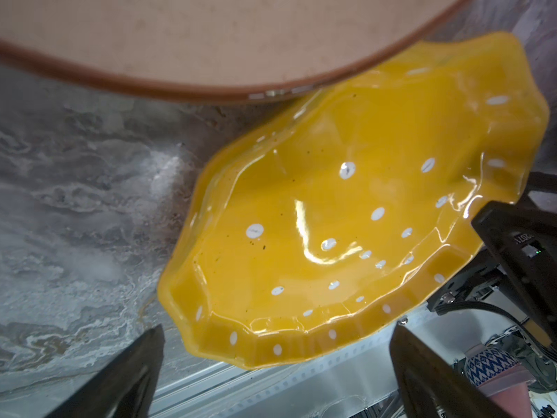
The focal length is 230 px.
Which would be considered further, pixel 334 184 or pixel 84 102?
pixel 334 184

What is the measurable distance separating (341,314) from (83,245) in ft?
0.500

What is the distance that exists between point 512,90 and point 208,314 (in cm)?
16.9

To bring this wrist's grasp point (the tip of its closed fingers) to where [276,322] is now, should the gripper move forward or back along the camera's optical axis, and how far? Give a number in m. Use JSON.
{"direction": "forward", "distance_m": 0.058}

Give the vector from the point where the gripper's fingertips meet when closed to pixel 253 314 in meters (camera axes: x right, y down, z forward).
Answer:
(-0.013, 0.009, 0.046)

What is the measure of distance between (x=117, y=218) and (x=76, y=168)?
22 millimetres

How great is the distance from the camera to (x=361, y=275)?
0.156 metres

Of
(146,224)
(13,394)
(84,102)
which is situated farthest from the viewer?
(13,394)

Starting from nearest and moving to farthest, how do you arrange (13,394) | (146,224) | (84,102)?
(84,102), (146,224), (13,394)

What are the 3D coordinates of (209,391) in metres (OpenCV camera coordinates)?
(-0.065, 0.160, 0.222)

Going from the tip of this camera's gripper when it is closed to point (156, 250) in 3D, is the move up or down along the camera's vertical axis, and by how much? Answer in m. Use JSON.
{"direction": "up", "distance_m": 0.032}

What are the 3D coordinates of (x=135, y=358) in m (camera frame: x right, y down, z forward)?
(-0.048, 0.046, 0.078)

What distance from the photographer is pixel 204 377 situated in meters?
0.201

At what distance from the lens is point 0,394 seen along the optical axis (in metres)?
0.129

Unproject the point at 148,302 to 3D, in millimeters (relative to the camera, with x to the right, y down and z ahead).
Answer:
(-69, 46, 124)

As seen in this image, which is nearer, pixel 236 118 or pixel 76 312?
pixel 236 118

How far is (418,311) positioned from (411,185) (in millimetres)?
217

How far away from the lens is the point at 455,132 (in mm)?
115

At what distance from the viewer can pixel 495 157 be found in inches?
4.88

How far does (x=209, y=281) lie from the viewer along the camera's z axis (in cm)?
11.5

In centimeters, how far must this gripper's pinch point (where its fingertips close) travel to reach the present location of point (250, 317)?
5.1

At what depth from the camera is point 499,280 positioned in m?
0.244

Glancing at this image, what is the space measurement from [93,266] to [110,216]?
0.027m

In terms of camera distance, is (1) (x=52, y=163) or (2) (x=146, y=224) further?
(2) (x=146, y=224)

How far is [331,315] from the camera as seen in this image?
164 mm

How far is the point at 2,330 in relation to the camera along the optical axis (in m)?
0.105

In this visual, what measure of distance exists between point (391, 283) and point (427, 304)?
0.482 ft
